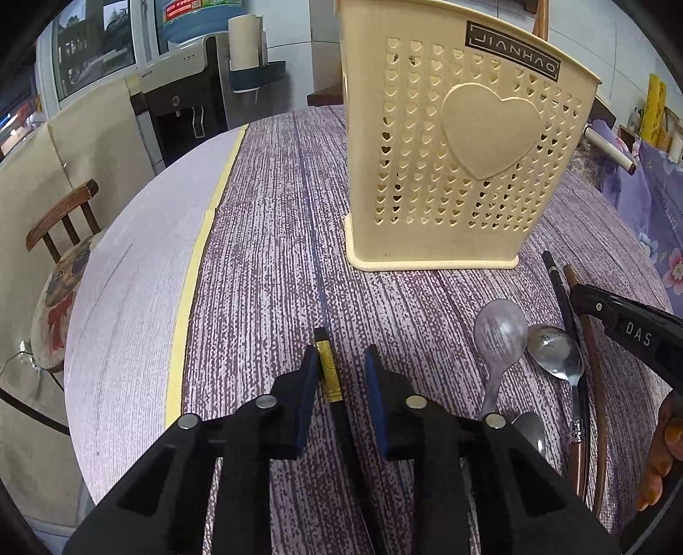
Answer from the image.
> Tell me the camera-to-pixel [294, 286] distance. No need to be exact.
16 centimeters
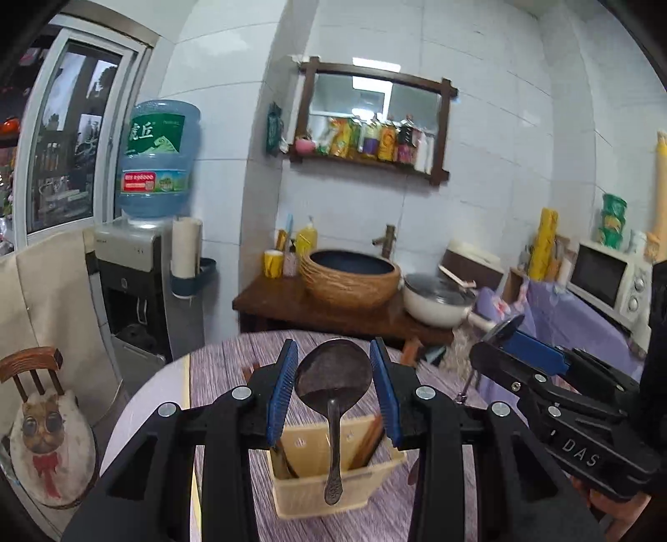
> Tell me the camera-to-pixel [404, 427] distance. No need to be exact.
7 centimeters
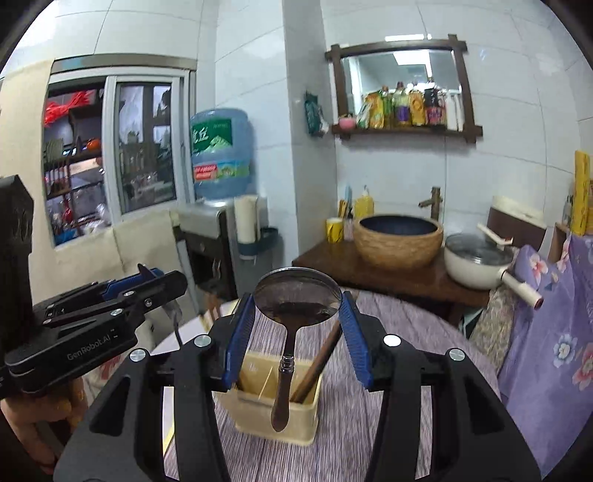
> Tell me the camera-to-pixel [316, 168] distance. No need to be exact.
103 centimeters
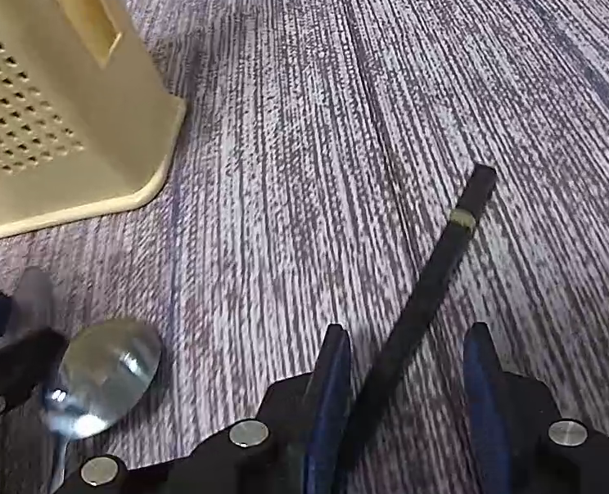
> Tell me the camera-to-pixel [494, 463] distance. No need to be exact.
7 centimeters
